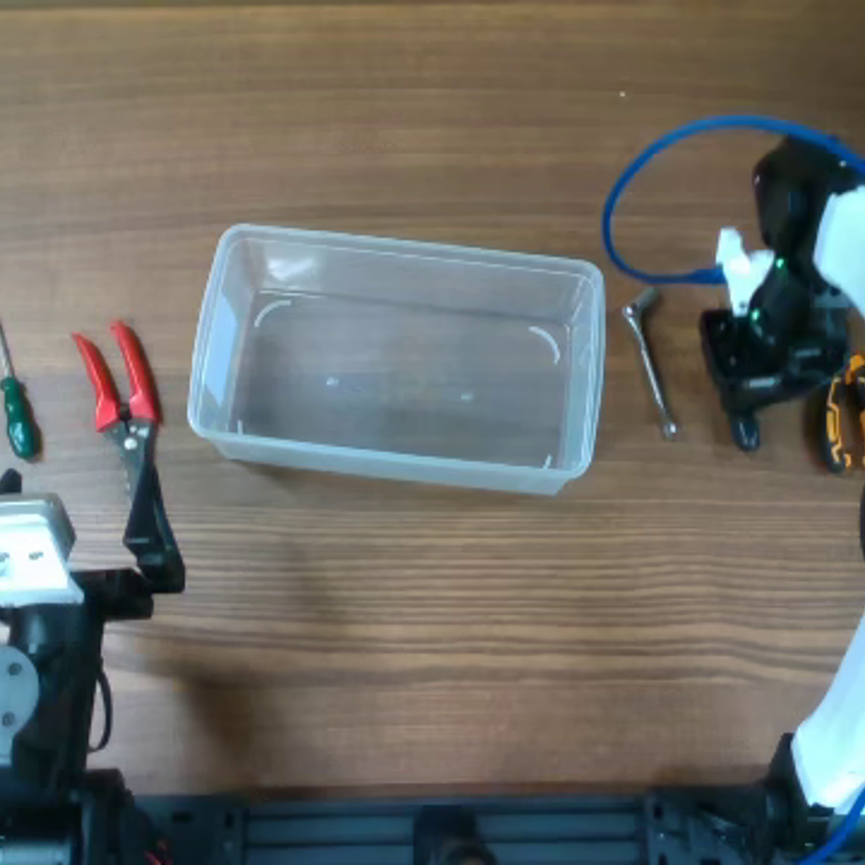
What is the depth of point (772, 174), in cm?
79.6
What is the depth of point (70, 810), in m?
0.635
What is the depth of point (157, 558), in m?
0.704
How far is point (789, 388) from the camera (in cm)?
84.4
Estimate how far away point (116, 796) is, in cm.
70.6
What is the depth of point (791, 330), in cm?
78.6
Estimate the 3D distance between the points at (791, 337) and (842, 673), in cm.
25.8
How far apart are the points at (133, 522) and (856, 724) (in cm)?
45.0
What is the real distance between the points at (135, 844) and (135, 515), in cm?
21.8
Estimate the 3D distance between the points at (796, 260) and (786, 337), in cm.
7.9
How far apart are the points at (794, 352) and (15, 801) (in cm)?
60.6
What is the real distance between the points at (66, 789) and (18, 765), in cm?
6.2
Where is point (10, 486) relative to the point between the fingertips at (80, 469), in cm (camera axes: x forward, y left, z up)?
-0.1, 4.8, -1.2
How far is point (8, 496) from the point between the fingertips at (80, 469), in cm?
5.3
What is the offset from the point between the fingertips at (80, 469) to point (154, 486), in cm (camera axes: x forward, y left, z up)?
-1.0, -5.4, -1.1
